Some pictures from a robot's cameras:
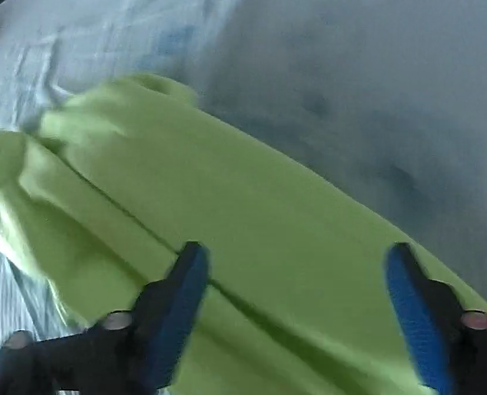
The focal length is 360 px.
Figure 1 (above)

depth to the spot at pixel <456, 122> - 7.8 in
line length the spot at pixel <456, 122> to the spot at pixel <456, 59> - 2.0 in
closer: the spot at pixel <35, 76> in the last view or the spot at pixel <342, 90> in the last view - the spot at pixel <342, 90> in the last view
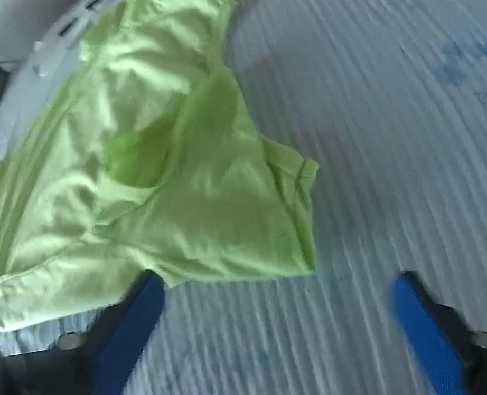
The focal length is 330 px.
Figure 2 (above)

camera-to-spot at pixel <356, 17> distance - 8.0 in
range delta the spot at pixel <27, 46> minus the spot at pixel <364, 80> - 13.7 in
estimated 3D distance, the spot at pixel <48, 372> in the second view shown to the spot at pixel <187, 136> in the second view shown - 6.8 in
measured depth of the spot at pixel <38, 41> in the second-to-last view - 15.7 in
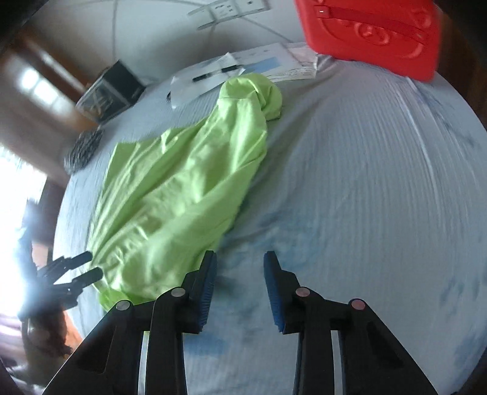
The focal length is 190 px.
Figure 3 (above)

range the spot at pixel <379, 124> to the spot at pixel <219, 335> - 14.1 in
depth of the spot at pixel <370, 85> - 9.2 in
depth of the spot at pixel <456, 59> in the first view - 8.1 in
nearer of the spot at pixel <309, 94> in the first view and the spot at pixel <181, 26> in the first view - the spot at pixel <309, 94> in the first view
